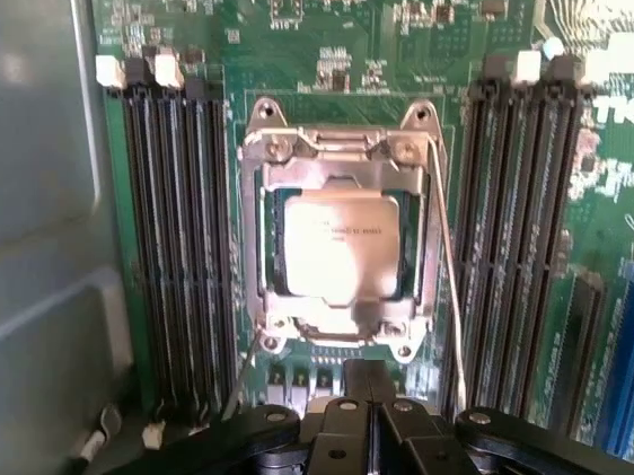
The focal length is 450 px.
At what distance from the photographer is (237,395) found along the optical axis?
7.68 inches

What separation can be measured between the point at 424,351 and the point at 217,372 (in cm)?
9.0

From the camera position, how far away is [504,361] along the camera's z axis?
0.577 feet

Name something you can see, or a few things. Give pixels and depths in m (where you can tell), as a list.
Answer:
- thin wire lever (450, 270)
- cpu cover (340, 154): 0.158 m

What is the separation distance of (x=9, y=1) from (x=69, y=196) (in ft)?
0.20

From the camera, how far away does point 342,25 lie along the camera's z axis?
15.2 cm

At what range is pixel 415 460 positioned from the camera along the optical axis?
8.1 centimetres

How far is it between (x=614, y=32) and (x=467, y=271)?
3.65 inches

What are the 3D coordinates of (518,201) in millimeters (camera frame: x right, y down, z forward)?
(73, -13, 158)

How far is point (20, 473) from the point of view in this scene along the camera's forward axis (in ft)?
0.47

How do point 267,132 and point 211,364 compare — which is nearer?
point 267,132

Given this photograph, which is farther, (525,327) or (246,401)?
(246,401)

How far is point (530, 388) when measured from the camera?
0.18 m

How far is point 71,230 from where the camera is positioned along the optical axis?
0.16m

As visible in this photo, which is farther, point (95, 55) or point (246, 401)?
point (246, 401)

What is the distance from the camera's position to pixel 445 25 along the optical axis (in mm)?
148

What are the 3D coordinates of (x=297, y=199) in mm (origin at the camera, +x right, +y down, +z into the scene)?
(-7, -14, 163)

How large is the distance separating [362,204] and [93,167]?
0.10 meters
